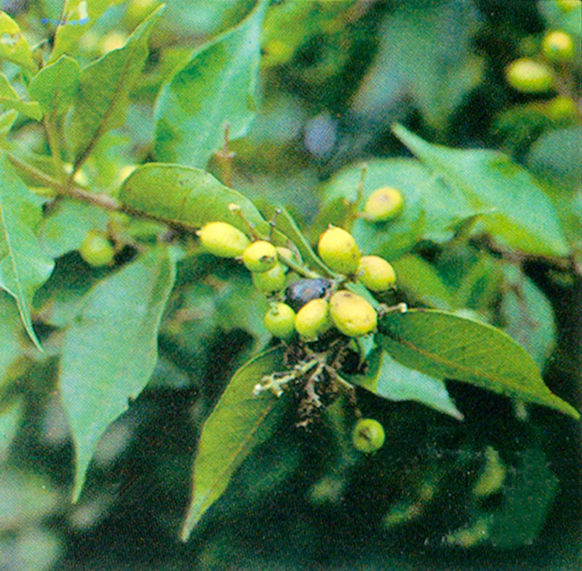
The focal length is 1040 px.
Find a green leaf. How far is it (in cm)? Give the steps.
Pixel: (112, 349)
Endpoints: (73, 495), (151, 249)
Apparent size = √((151 − 73)² + (495 − 249)²) = 258 px
True size ≈ 7.7 cm
Distance = focal length × true size / apparent size = 1040 × 7.7 / 258 = 31.0 cm
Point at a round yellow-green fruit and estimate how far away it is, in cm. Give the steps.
Pixel: (223, 239)
Endpoints: (196, 232), (247, 246)
Apparent size = √((247 − 196)² + (246 − 232)²) = 53 px
True size ≈ 1.5 cm
Distance = focal length × true size / apparent size = 1040 × 1.5 / 53 = 29.4 cm
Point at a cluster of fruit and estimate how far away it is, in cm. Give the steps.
Pixel: (309, 292)
Endpoints: (200, 240), (376, 313)
Apparent size = √((376 − 200)² + (313 − 240)²) = 191 px
True size ≈ 5.3 cm
Distance = focal length × true size / apparent size = 1040 × 5.3 / 191 = 28.9 cm
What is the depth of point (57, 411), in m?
0.354
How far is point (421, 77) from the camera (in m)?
0.407
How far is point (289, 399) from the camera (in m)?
0.309
